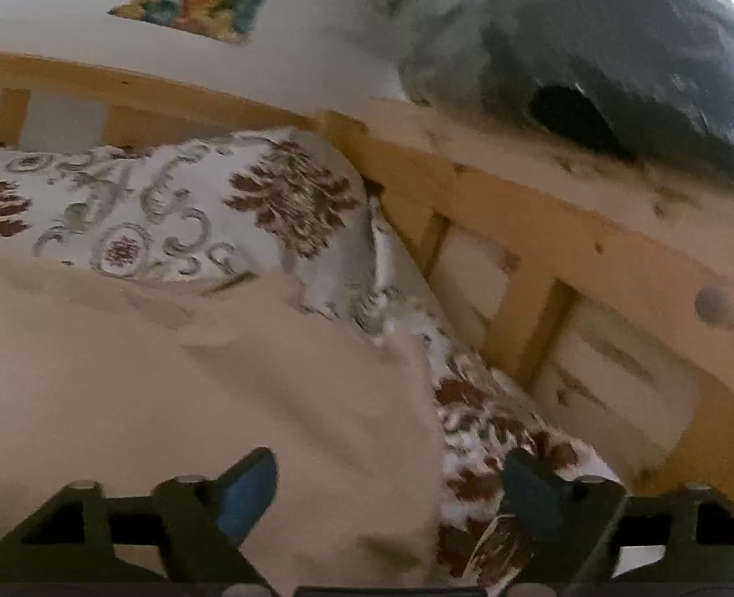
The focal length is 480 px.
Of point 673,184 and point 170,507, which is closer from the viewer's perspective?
point 170,507

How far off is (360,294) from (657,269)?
0.879ft

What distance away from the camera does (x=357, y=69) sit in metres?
0.789

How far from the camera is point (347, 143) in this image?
73.7 centimetres

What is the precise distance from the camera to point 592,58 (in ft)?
0.998

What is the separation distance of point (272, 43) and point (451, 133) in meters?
0.389

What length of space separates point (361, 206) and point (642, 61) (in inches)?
14.49

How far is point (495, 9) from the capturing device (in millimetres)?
380

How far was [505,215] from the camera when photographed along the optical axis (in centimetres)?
40.8

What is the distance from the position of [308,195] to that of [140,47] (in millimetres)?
425

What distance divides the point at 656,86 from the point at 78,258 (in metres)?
0.503

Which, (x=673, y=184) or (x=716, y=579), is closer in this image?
(x=716, y=579)

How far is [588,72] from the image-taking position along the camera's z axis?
0.308 m

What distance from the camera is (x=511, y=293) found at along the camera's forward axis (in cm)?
38.4

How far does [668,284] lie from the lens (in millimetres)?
261

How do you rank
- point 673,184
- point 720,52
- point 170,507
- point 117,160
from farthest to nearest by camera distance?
point 117,160
point 673,184
point 720,52
point 170,507

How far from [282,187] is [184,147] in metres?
0.189

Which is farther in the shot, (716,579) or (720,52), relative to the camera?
(720,52)

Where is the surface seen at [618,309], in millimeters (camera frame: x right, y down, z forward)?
(166, 5, 292)

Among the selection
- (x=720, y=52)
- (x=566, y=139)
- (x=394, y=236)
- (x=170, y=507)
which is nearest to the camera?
(x=170, y=507)

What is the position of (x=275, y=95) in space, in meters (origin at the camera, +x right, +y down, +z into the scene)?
(-0.155, -0.342, 0.758)

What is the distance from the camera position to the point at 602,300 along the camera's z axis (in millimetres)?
305

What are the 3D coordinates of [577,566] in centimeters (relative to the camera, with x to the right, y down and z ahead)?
(3.0, 3.7, 5.6)
